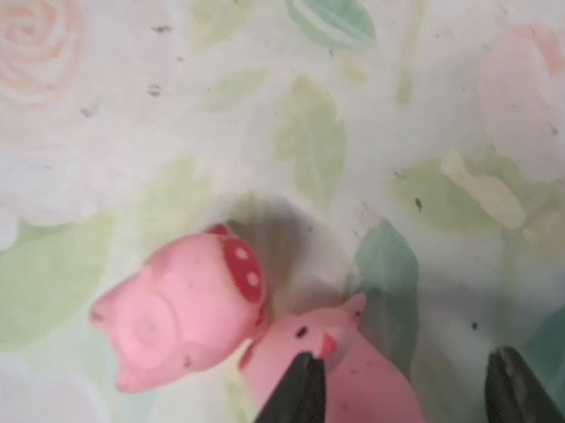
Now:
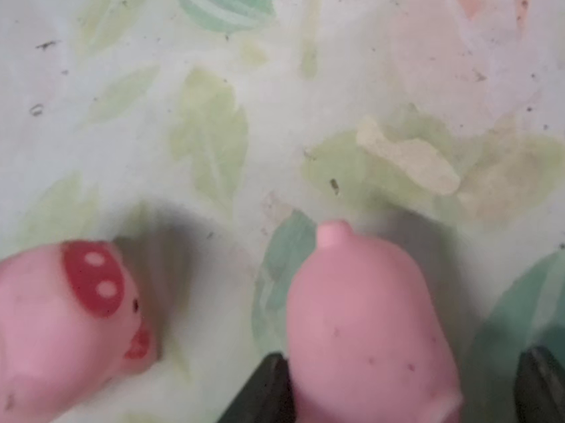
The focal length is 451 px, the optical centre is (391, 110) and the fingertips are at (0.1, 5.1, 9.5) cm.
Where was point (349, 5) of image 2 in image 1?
[445, 42]
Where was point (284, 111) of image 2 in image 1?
[379, 131]
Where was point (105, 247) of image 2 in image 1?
[242, 241]
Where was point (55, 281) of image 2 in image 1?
[222, 275]
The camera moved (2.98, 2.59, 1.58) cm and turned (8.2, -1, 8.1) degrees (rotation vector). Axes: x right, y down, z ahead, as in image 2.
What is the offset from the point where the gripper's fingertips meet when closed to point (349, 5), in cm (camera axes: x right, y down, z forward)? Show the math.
Match in image 1: (445, 42)
Lens distortion: small
With the camera's turn undone = (445, 42) rotated by (-8.2, 1, -8.1) degrees = (447, 99)
Disparity in x = 447 − 349 = 98 px
Pixels from centre = 447 − 391 = 56 px
Depth = (focal length × move right − pixels from centre × move ahead) ÷ disparity = (451 × 2.98 − 56 × 1.58) ÷ 98 = (1343.98 − 88.48) ÷ 98 = 1255.5 ÷ 98 = 12.8 cm
Right of the camera ≈ -1.2 cm
Down from the camera ≈ -2.8 cm
Offset = (right, down, depth) − fingertips = (-1.2, -2.8, 12.8) − (0.1, 5.1, 9.5) = (-1.3, -7.9, 3.3) cm
Between the fingers? no
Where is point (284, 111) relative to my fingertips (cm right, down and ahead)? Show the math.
Match in image 1: (379, 131)
Lens distortion: small
With the camera's turn undone = (379, 131) rotated by (-8.2, 1, -8.1) degrees = (394, 197)
Disparity in x = 394 − 284 = 110 px
Pixels from centre = 394 − 391 = 3 px
Depth = (focal length × move right − pixels from centre × move ahead) ÷ disparity = (451 × 2.98 − 3 × 1.58) ÷ 110 = (1343.98 − 4.74) ÷ 110 = 1339.24 ÷ 110 = 12.2 cm
Right of the camera = (x − centre x) × depth ÷ focal length = (284 − 391) × 12.2 ÷ 451 = -2.9 cm
Down from the camera = (y − centre y) × depth ÷ focal length = (111 − 110) × 12.2 ÷ 451 = 0.0 cm
Offset = (right, down, depth) − fingertips = (-2.9, 0.0, 12.2) − (0.1, 5.1, 9.5) = (-3.0, -5.1, 2.7) cm
Between the fingers? no
